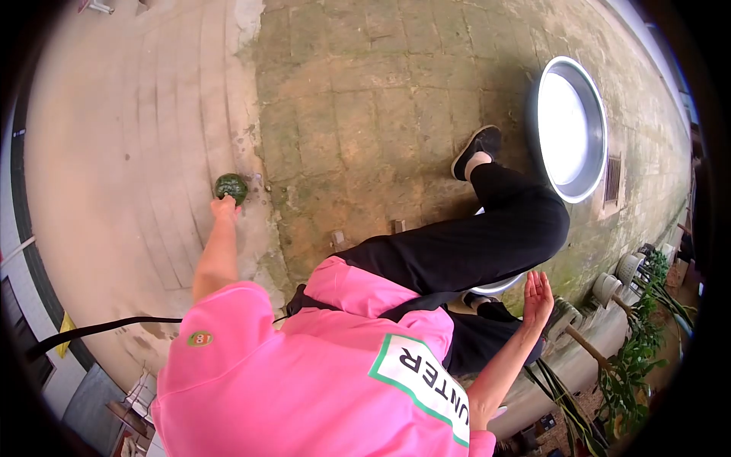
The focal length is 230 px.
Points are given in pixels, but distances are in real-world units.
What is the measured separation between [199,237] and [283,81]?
0.585 metres

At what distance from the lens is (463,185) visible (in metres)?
0.700

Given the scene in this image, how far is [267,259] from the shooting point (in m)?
0.758

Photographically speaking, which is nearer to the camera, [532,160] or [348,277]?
[348,277]

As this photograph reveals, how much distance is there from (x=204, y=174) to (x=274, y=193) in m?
0.253

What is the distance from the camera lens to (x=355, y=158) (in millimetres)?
670

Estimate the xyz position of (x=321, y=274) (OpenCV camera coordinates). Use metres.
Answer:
(-0.055, 0.099, 0.401)

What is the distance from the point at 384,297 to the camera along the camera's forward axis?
0.334 metres

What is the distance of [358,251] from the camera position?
1.309ft

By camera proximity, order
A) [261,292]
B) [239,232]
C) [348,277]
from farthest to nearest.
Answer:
[239,232]
[348,277]
[261,292]

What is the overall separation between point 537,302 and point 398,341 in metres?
0.417

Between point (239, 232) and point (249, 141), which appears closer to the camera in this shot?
point (249, 141)

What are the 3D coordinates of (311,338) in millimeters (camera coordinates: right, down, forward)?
(-42, 122, 212)

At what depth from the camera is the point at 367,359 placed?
0.613ft

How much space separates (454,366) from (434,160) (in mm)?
573

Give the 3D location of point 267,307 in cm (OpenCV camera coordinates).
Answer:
(-9.6, 10.0, 23.5)

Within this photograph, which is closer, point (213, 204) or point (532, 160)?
point (213, 204)

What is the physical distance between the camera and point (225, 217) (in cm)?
45.3

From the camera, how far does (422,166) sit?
68.3 cm

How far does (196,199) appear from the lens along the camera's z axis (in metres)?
0.645

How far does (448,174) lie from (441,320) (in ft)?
1.595

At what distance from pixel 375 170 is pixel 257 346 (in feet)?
1.943

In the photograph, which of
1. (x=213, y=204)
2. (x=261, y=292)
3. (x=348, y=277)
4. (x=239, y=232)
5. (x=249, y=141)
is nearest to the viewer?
(x=261, y=292)
